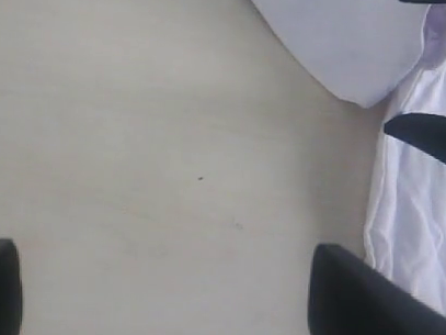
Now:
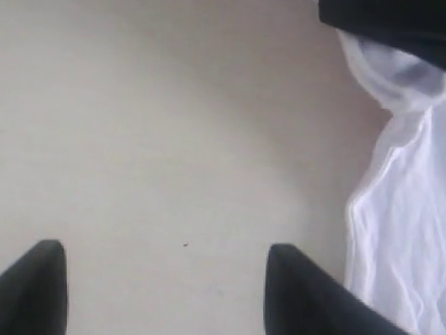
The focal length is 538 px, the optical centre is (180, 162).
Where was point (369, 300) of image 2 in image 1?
[389, 231]
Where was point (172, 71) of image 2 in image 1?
[180, 6]
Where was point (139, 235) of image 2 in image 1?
[154, 171]
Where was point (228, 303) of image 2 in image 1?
[246, 237]
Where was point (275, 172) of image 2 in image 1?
[289, 107]
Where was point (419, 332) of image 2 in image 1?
[439, 263]
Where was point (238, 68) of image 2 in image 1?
[247, 2]
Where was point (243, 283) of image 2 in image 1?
[261, 217]
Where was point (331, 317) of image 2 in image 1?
on the gripper
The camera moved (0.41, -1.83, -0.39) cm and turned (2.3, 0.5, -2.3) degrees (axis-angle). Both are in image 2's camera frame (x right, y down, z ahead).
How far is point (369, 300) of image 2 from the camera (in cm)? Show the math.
In image 1: (389, 231)
Lens distortion: small
Corrected for the turn = (389, 231) rotated by (-2.3, -0.5, 2.3) degrees = (382, 261)
Parallax in y = 261 - 300 = -39 px
Pixels from centre = 261 - 162 = 99 px
Depth = (focal length * move down - pixels from centre * move ahead) / parallax = (538 * (-1.83) - 99 * (-0.39)) / (-39) = (-984.54 - (-38.61)) / (-39) = -945.93 / (-39) = 24.3 cm
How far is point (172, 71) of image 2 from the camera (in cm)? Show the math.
In image 1: (180, 6)
Lens distortion: small
Corrected for the turn = (180, 6) rotated by (-2.3, -0.5, 2.3) degrees = (181, 29)
Parallax in y = 29 - 71 = -42 px
Pixels from centre = 29 - 162 = -133 px
Depth = (focal length * move down - pixels from centre * move ahead) / parallax = (538 * (-1.83) - (-133) * (-0.39)) / (-42) = (-984.54 - 51.87) / (-42) = -1036.41 / (-42) = 24.7 cm
